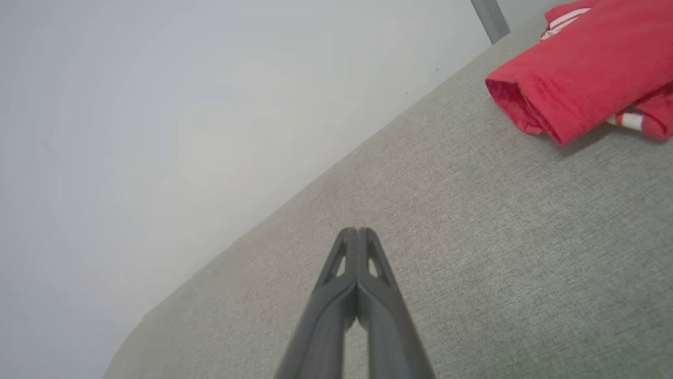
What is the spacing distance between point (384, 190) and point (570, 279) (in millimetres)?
169

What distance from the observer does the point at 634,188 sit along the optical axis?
0.500ft

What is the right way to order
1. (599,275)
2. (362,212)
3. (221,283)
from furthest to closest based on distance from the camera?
(221,283) → (362,212) → (599,275)

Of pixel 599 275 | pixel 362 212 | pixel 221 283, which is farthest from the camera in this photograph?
pixel 221 283

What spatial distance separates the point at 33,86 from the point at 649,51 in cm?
66.0

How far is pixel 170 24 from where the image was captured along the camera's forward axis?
0.442 m

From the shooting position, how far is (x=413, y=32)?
1.644 feet

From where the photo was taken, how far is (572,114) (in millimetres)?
173

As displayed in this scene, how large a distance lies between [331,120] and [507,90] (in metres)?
0.317

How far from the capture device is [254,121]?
50.8 cm

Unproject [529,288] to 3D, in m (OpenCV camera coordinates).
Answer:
(0.102, 0.052, 0.158)

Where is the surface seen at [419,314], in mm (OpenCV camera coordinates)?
(52, 78, 191)

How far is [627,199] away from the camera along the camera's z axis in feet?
0.496

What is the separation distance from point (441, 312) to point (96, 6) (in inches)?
21.80

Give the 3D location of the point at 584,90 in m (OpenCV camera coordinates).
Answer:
(0.147, -0.059, 0.172)

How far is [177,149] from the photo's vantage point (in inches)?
19.89

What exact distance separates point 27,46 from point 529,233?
2.011 feet

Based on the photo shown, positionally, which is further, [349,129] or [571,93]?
[349,129]

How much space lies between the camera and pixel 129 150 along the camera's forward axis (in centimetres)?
49.4

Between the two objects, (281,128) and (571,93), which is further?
(281,128)

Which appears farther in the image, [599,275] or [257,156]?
[257,156]

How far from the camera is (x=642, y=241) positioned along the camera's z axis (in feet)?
0.448

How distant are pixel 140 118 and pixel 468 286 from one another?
0.508 meters
